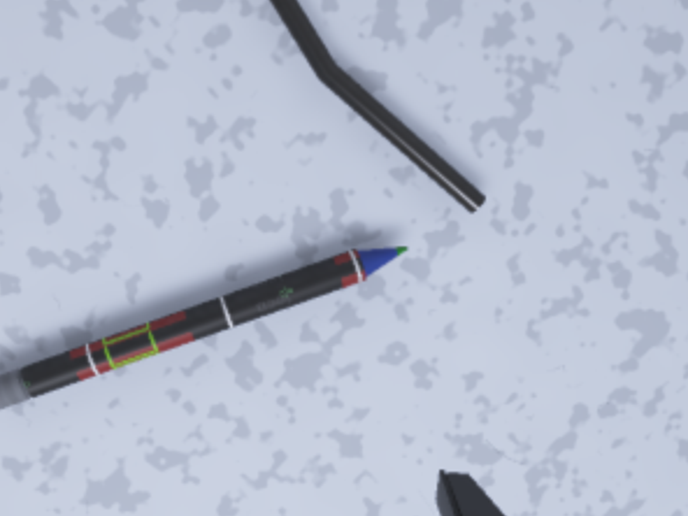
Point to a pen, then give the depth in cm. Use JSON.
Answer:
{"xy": [187, 326], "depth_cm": 20.0}

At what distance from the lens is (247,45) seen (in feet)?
0.66

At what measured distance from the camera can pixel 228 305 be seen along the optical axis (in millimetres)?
202

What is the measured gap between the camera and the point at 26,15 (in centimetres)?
19.1

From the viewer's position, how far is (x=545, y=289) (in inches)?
8.68
